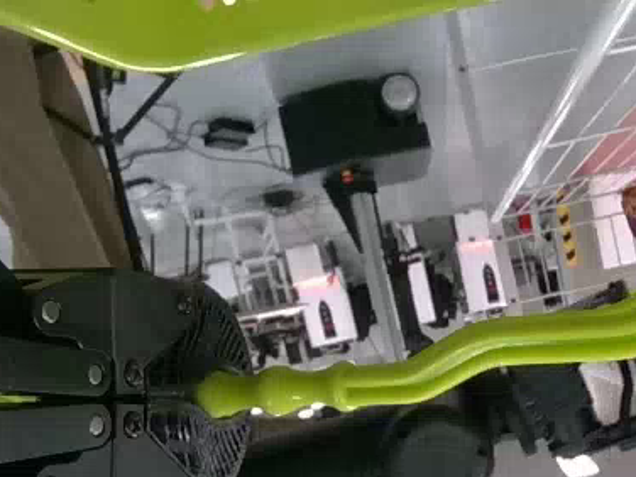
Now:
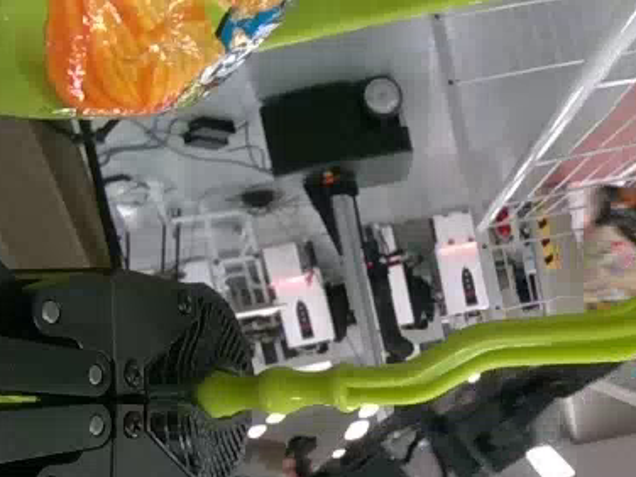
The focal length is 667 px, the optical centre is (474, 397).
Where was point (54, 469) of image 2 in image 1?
on the gripper
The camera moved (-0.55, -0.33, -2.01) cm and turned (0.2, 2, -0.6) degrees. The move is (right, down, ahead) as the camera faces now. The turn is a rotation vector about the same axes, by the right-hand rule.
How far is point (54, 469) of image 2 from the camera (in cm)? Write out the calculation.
Same point in image 1: it moves with the camera, so can't triangulate
Estimated depth ≈ 13.7 cm
